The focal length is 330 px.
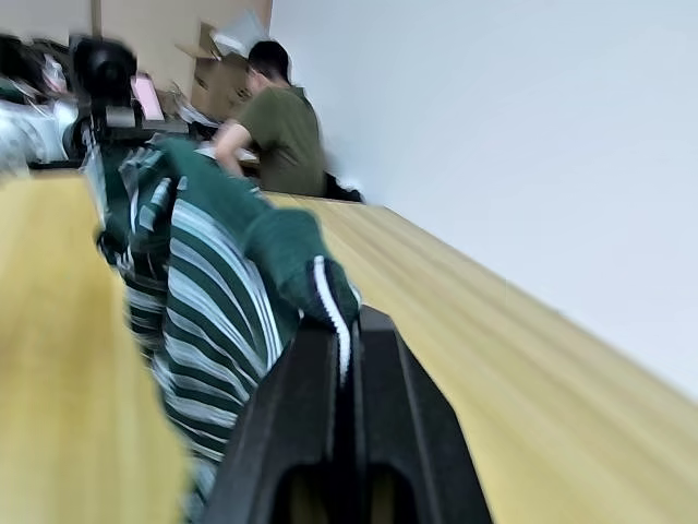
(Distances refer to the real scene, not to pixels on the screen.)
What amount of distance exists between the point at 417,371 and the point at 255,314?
7.2 cm

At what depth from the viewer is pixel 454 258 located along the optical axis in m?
0.891

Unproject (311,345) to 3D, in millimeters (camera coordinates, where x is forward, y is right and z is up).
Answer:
(70, -8, -14)

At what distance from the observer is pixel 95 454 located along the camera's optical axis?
282 millimetres

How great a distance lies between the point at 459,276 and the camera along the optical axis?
0.799 metres

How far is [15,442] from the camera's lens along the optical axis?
0.271 meters

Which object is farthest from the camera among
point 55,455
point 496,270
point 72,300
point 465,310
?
point 496,270

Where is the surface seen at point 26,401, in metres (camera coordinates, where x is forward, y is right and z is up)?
(0.303, -0.299, -0.112)

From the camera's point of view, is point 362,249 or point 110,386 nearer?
point 110,386

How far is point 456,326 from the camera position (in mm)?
602

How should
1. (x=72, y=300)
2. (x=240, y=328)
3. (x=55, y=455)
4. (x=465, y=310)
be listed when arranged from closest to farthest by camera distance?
(x=240, y=328), (x=55, y=455), (x=72, y=300), (x=465, y=310)

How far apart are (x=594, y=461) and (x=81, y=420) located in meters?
0.569

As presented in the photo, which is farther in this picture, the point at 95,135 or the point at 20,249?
the point at 20,249

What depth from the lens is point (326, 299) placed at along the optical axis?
8.1 cm

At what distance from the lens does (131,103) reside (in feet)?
1.001

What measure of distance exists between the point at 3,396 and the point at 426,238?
35.62 inches

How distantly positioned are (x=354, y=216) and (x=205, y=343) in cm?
86.0

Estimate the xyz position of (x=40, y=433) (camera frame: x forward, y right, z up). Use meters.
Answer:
(0.283, -0.267, -0.133)

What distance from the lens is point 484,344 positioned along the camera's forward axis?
57.6 cm

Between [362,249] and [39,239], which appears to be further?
[362,249]

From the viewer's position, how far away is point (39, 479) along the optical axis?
0.834 feet

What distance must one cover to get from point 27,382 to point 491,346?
618 millimetres

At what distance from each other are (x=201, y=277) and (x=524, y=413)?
1.535 feet
